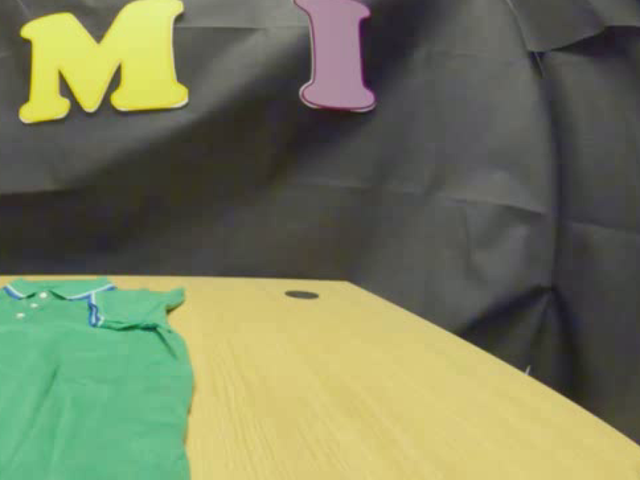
**Compute the depth of point (127, 217) in camera coordinates. Report lengths in millimeters.**
Around 724 millimeters.

**Tell me the distance from the viewpoint to point (439, 429). Report lengths in millimeters.**
Depth: 288 millimeters.

**Could you check if point (286, 224) is closer to the camera than 1400 millimeters? Write 1 for yes and 0 for no.**
1

